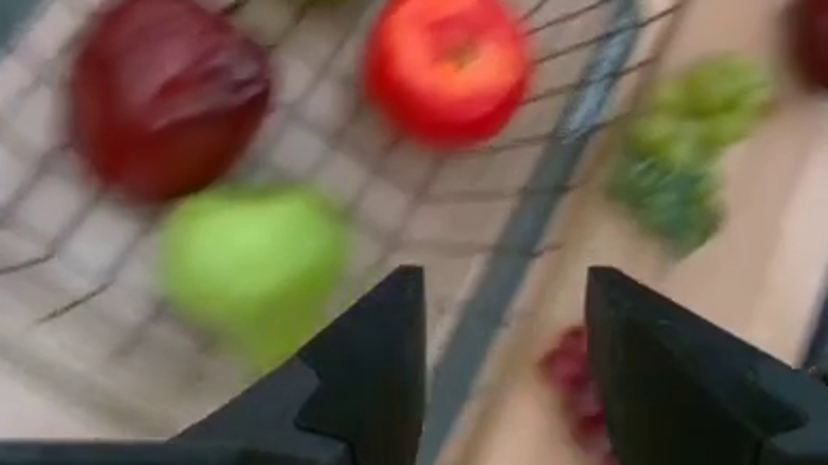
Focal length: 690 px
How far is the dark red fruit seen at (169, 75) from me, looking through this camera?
25.9 centimeters.
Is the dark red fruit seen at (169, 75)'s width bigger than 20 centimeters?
No.
